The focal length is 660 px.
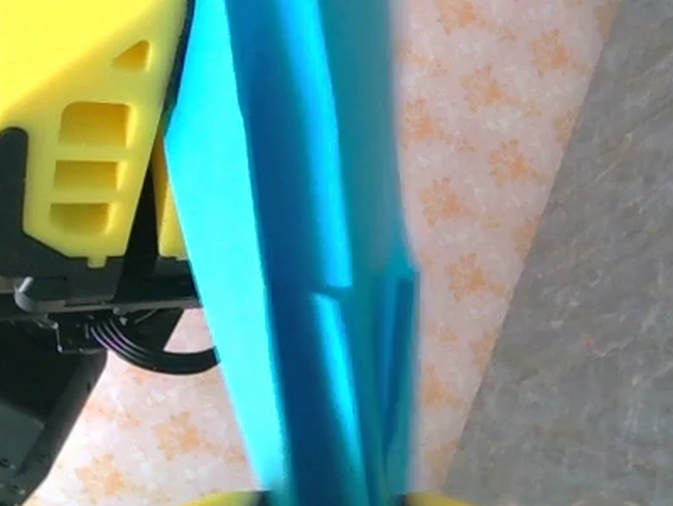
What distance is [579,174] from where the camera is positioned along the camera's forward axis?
0.668 m

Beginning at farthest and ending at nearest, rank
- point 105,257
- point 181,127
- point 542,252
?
point 542,252, point 105,257, point 181,127

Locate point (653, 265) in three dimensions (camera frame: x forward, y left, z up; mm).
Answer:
(493, -237, -10)

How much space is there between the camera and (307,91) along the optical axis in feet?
0.262

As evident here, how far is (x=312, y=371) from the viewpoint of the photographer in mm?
82

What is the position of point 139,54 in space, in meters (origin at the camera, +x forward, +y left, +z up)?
(0.098, 0.029, 0.029)

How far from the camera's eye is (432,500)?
0.279 ft

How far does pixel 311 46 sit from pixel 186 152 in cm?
3.3

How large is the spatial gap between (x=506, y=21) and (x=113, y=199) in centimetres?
75.7

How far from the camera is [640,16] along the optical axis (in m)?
0.667

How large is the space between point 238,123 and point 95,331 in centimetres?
13.6

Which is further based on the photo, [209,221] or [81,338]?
[81,338]

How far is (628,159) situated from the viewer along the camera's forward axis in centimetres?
58.6

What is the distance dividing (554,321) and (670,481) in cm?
22.5

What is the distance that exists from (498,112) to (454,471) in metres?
0.412

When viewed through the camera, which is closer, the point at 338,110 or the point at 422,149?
the point at 338,110

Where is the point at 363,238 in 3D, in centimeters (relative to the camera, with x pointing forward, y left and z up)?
(8.4, -0.3, 0.2)

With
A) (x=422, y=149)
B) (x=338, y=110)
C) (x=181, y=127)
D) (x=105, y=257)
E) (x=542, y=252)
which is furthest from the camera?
(x=422, y=149)

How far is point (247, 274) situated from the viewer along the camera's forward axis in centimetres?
8.7

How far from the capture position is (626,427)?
1.479 ft

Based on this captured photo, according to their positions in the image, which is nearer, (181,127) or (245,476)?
(181,127)

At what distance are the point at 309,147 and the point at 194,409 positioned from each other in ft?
2.192

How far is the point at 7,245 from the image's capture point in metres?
0.117
